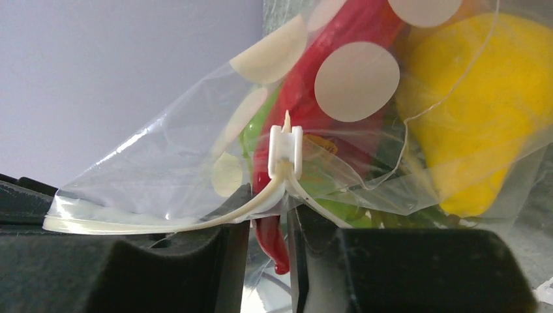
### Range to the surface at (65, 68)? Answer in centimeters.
It's roughly 44.8 cm from the lens.

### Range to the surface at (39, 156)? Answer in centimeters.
It's roughly 49.8 cm from the lens.

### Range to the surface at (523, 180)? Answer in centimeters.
It's roughly 17.2 cm from the lens.

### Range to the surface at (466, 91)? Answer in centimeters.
It's roughly 16.3 cm from the lens.

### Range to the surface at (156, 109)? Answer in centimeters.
It's roughly 54.0 cm from the lens.

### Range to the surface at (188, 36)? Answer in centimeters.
It's roughly 49.9 cm from the lens.

